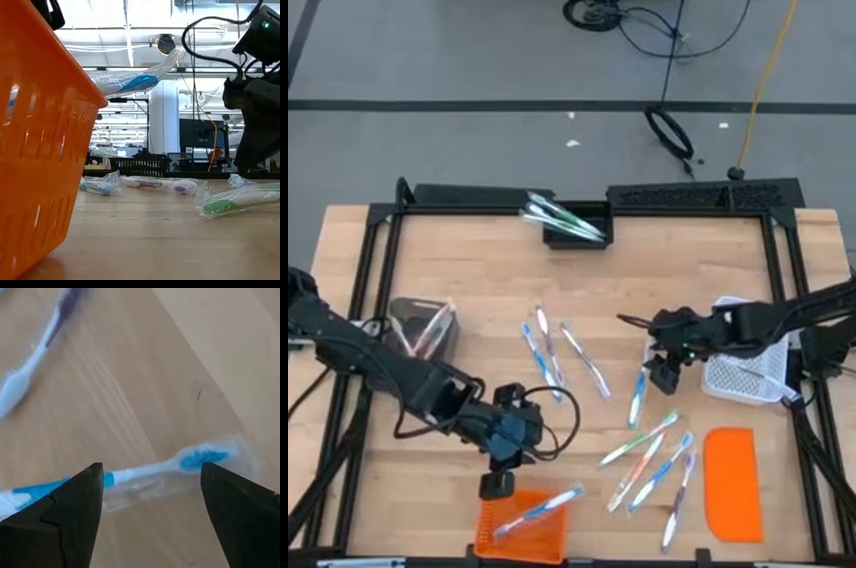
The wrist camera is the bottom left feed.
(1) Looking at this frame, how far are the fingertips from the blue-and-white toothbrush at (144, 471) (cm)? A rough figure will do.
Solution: about 3 cm
